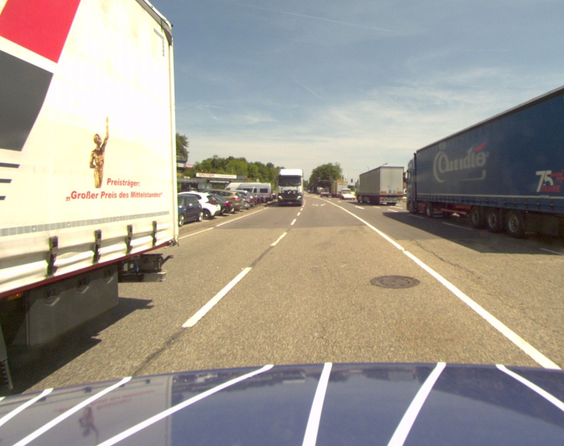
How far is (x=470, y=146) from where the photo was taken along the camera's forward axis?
470 inches

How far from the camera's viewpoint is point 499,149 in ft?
32.4

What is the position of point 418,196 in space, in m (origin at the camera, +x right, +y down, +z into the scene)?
(8.47, -1.62, 19.66)

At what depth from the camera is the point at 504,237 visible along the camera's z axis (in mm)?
9313

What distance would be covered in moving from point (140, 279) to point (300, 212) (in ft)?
70.4

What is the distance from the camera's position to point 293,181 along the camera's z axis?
36219 millimetres

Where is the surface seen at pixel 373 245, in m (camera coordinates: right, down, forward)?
(2.70, 0.65, 9.49)

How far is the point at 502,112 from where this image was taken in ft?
31.2

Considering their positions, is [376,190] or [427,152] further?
[376,190]

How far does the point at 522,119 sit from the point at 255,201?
24170 millimetres

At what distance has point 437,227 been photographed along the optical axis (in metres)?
12.5

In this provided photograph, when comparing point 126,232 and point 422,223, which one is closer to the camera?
point 126,232

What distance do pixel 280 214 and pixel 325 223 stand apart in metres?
8.07

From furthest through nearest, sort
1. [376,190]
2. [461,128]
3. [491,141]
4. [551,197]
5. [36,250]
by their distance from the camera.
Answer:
[376,190], [461,128], [491,141], [551,197], [36,250]

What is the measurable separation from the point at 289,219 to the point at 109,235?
55.2 feet

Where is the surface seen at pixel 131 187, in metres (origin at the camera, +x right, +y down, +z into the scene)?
(-1.62, -0.40, 3.94)

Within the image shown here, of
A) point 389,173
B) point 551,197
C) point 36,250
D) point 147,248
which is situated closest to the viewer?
point 36,250

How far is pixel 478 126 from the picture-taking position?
1120 cm

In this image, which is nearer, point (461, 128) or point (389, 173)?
point (461, 128)

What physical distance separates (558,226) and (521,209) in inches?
73.8

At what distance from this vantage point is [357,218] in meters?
17.9

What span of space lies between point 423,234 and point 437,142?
719 cm

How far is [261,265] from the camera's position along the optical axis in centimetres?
809
